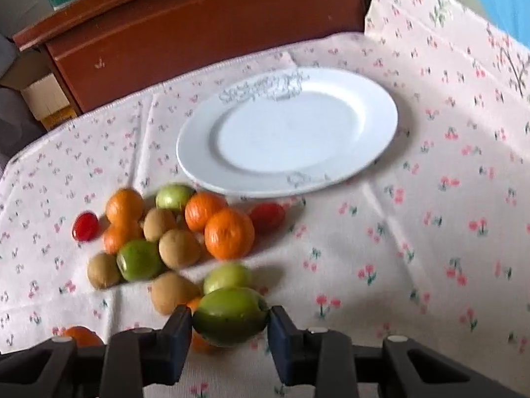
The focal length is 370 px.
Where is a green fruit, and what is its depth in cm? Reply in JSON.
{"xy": [228, 315], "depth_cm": 13.6}
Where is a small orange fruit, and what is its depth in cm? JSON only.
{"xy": [127, 204], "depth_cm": 29.4}
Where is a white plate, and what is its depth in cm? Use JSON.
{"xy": [305, 128], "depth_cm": 32.3}
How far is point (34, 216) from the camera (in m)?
0.373
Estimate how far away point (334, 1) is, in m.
0.407
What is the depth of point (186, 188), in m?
0.286
